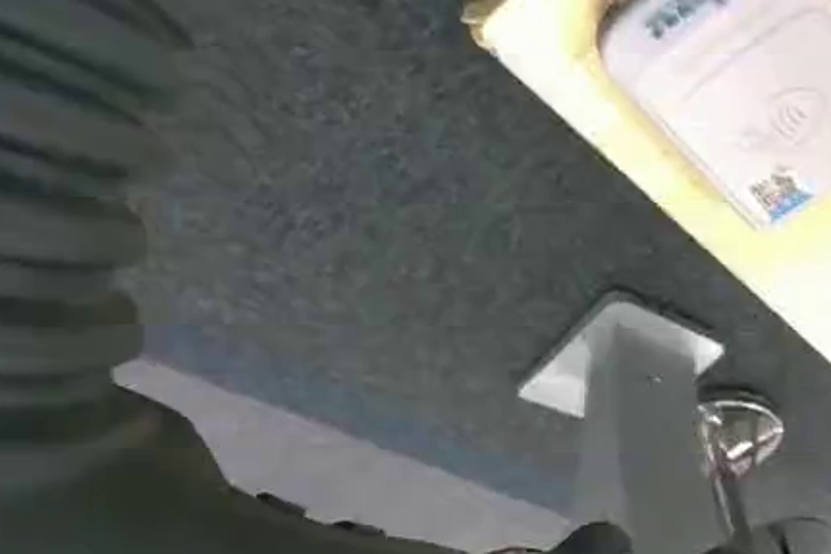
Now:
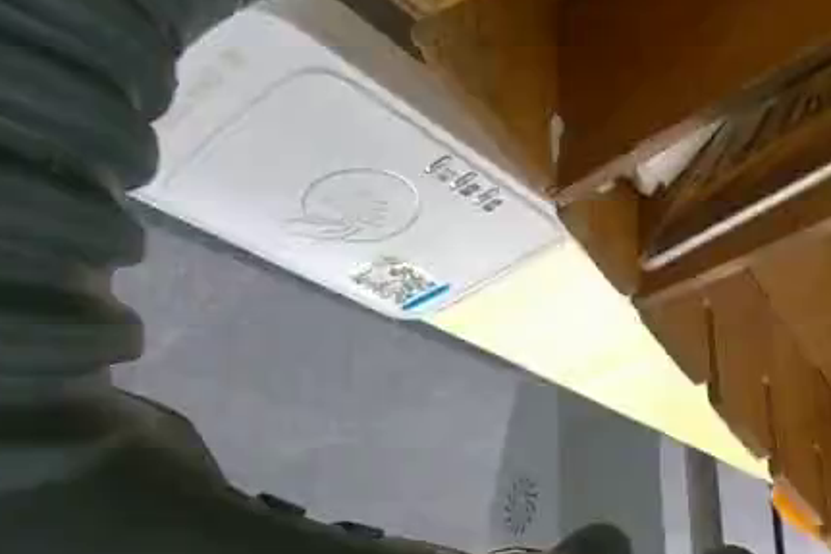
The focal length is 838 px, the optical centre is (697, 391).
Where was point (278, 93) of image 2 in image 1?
[783, 27]
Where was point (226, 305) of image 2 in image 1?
[272, 462]
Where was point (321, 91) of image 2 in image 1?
[808, 24]
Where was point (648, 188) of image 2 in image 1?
out of view
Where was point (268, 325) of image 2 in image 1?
[310, 478]
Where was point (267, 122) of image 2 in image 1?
[767, 49]
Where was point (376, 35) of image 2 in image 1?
out of view
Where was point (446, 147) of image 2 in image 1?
out of view
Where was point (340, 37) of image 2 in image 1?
out of view
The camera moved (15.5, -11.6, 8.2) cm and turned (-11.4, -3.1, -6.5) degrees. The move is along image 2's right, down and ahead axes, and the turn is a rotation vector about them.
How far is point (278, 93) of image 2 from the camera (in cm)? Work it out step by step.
Match in image 1: (783, 27)
Lens distortion: small
Corrected for the turn = (783, 27) rotated by (11.4, 3.1, 6.5) degrees = (898, -180)
Shift in x = 898 - 278 = 620 px
Pixels from centre = 898 - 697 = 201 px
Depth = (focal length × move right - pixels from centre × move ahead) / shift = (838 × 15.5 - 201 × 8.2) / 620 = (12989 - 1648.2) / 620 = 11340.8 / 620 = 18.3 cm
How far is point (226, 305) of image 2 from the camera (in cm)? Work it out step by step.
Match in image 1: (272, 462)
Lens distortion: small
Corrected for the turn = (272, 462) rotated by (11.4, 3.1, 6.5) degrees = (328, 250)
Shift in x = 328 - 226 = 102 px
Pixels from centre = 328 - 697 = -369 px
Depth = (focal length × move right - pixels from centre × move ahead) / shift = (838 × 15.5 - (-369) × 8.2) / 102 = (12989 - (-3025.8)) / 102 = 16014.8 / 102 = 157.0 cm
